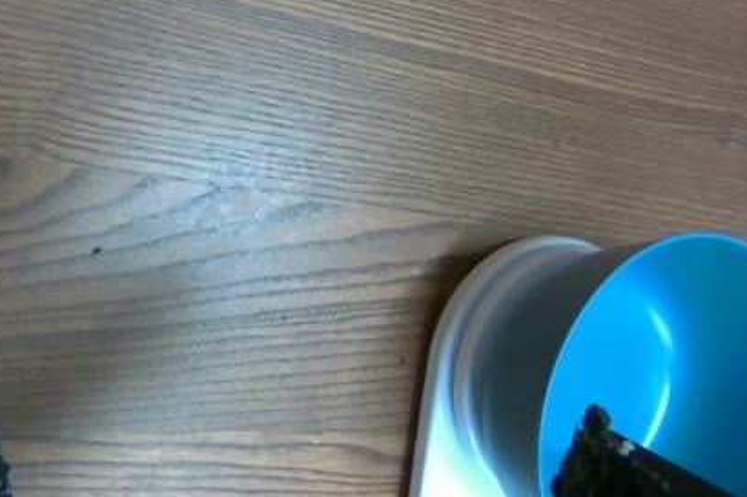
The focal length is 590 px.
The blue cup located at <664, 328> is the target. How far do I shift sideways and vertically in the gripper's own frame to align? Right 20.0 cm; down 10.8 cm.
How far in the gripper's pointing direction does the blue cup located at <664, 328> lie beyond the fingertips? 19.6 cm.
